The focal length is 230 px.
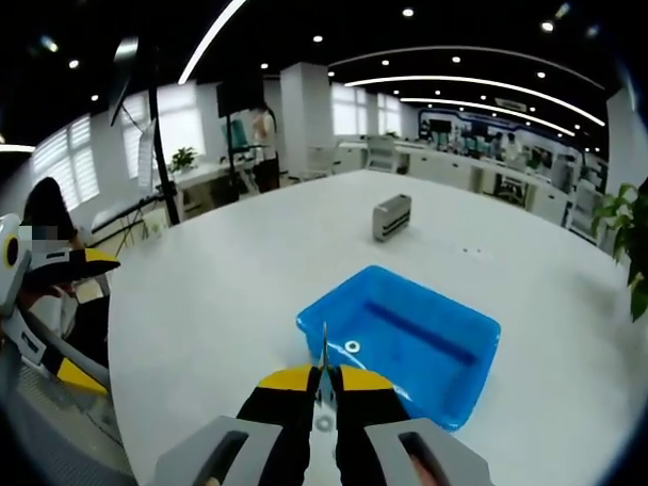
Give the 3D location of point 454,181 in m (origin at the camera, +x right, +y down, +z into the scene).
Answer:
(1.458, -0.708, 2.168)

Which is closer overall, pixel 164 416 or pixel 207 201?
pixel 164 416

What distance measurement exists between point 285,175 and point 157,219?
441.6 cm

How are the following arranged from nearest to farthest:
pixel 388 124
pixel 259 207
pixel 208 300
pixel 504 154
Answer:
pixel 208 300 < pixel 259 207 < pixel 504 154 < pixel 388 124

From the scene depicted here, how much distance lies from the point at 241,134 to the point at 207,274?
1.601m

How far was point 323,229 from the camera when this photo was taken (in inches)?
19.09

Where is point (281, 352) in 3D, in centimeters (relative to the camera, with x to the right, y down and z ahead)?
(-4.5, 11.5, 21.7)

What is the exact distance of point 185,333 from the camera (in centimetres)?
23.5

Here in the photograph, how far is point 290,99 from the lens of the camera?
3.632m

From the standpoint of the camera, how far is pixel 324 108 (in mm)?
3924

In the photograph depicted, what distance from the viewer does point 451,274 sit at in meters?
0.320

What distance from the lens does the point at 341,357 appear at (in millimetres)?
173

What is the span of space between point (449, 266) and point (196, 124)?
4662 millimetres

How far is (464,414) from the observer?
0.318 ft

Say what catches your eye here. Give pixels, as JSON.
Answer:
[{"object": "potted plant", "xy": [641, 250]}]

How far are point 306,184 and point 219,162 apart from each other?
2.088 metres

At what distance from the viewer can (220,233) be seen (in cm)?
50.1

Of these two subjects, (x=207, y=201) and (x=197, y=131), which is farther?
(x=197, y=131)
